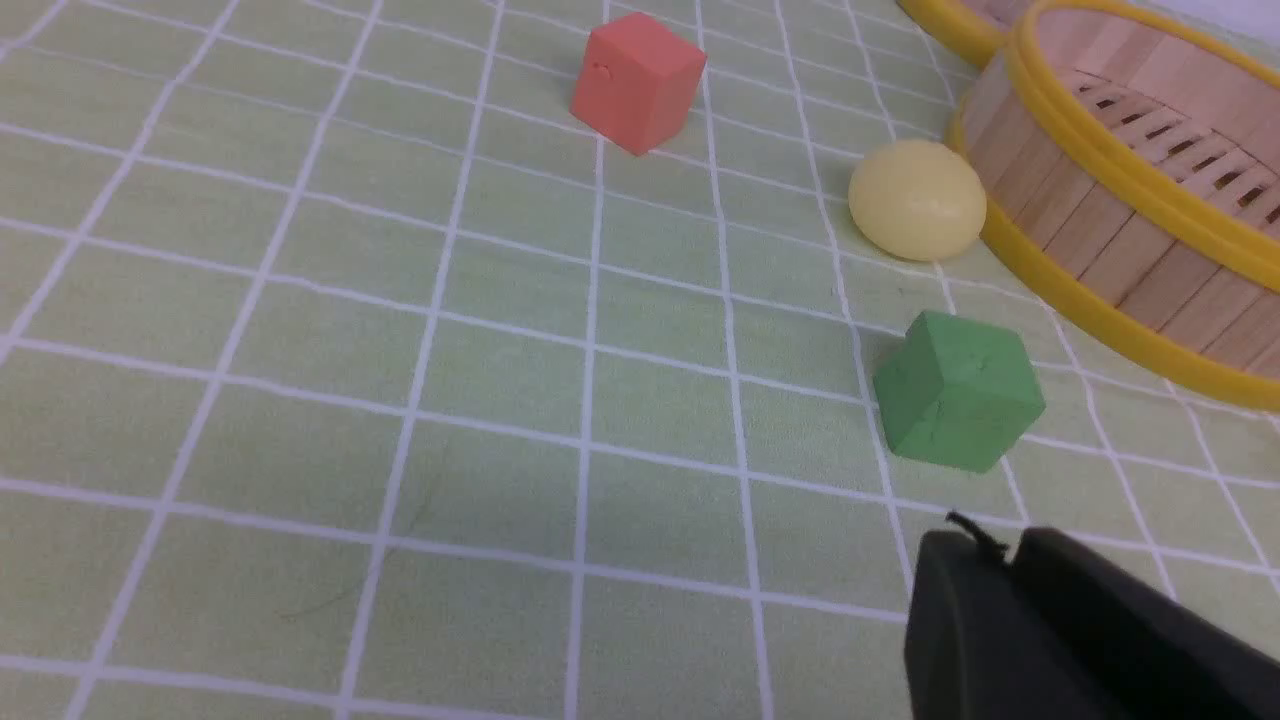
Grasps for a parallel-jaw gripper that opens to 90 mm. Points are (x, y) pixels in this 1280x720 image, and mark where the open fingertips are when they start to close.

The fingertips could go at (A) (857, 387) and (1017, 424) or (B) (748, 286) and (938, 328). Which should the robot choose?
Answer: A

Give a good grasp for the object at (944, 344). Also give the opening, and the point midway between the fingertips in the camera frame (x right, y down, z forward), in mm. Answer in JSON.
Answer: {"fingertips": [[853, 360], [1028, 460]], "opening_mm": 65, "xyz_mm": [98, 13, 299]}

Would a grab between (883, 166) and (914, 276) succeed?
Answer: Yes

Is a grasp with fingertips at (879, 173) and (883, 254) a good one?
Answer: Yes

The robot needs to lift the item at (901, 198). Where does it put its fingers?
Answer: [[840, 157], [971, 282]]

